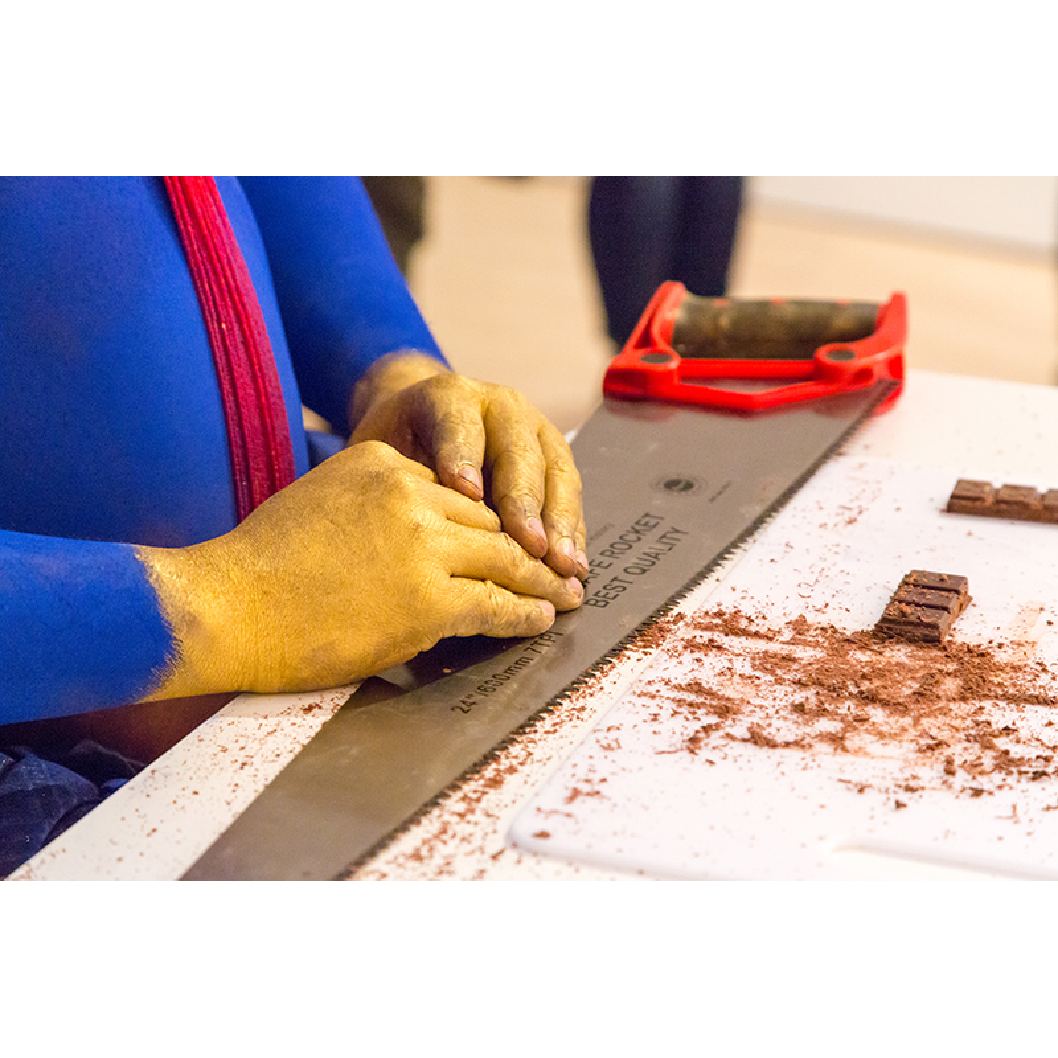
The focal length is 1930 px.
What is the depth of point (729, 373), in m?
0.954
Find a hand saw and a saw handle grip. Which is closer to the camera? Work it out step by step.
Hand saw: pixel (639, 565), depth ≈ 78.8 cm
Saw handle grip: pixel (757, 349), depth ≈ 97.3 cm
Compare the depths: 78.8 < 97.3
Closer to the camera: hand saw
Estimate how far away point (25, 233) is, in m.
0.748
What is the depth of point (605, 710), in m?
0.703
